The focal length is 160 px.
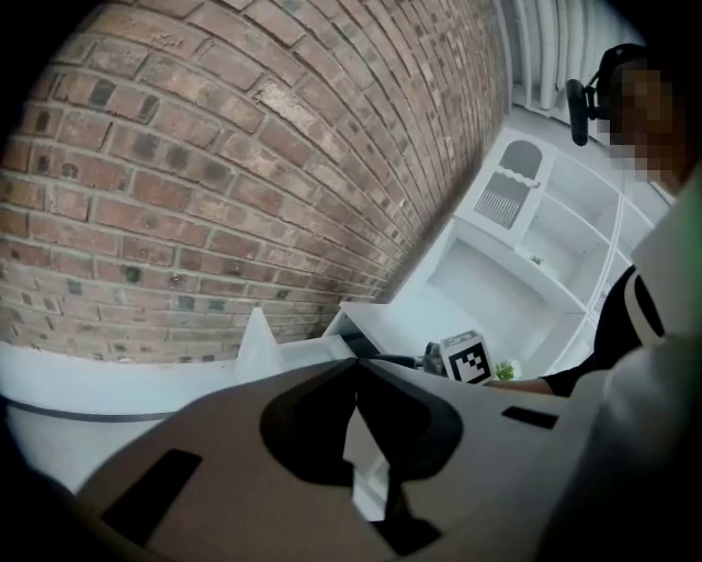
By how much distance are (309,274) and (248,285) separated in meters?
0.188

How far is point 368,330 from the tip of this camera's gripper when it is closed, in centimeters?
34.6

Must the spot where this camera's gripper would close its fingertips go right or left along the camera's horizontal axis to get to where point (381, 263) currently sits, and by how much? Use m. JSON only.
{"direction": "right", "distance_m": 0.125}

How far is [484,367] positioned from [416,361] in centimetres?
11.2

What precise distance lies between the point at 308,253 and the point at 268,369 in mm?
319

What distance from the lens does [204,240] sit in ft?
0.867

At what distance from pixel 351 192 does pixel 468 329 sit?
885 mm

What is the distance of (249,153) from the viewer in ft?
0.748

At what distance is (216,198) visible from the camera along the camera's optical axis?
23.8 centimetres

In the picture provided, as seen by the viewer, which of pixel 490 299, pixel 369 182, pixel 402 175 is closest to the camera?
pixel 369 182

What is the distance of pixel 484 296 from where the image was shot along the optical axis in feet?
2.480

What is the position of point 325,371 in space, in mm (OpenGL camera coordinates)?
(-16, -51, -86)

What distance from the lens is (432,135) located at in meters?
0.455

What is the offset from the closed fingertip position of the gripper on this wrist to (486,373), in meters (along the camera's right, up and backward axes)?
(0.169, -0.070, -0.058)

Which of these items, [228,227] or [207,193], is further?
[228,227]

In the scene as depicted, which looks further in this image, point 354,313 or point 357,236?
point 357,236

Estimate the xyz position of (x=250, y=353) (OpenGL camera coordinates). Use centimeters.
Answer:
(-20.3, -14.6, -28.4)

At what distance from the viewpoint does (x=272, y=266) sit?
41.1cm

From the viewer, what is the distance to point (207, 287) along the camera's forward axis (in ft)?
1.046

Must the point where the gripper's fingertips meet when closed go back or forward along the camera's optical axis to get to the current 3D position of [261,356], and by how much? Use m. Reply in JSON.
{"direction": "forward", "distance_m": 0.147}

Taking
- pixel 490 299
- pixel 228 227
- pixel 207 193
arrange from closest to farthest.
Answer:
pixel 207 193, pixel 228 227, pixel 490 299

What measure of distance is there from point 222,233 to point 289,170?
0.619ft

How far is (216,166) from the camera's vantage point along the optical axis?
20.6 cm

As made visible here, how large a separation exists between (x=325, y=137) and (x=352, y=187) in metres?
0.150

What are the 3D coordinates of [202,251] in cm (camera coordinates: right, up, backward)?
(-31.1, 5.9, -27.2)

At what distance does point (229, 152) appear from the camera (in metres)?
0.206

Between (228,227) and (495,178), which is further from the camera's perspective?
(495,178)
